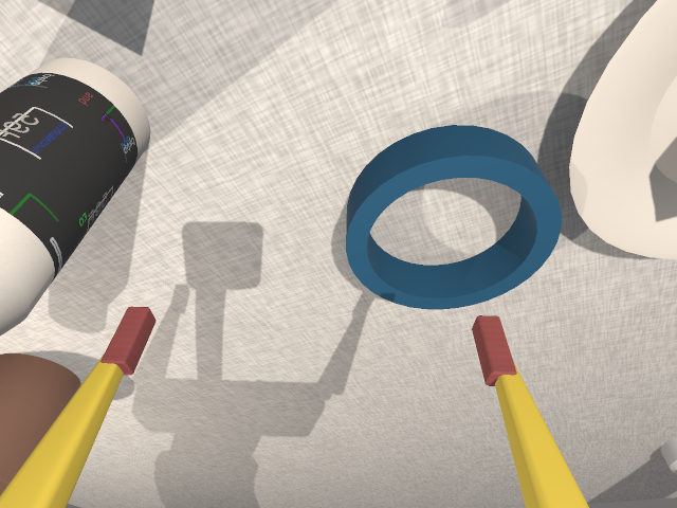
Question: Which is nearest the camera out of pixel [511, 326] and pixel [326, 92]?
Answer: pixel [326, 92]

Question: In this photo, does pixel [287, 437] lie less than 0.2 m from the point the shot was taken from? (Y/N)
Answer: N

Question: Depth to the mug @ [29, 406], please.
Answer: 0.296 m

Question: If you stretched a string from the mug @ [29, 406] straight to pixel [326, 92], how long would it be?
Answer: 0.318 m

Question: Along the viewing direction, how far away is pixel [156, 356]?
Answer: 0.310 m

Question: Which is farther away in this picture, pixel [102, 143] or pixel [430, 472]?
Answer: pixel [430, 472]

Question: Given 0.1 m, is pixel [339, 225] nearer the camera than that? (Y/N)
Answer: N

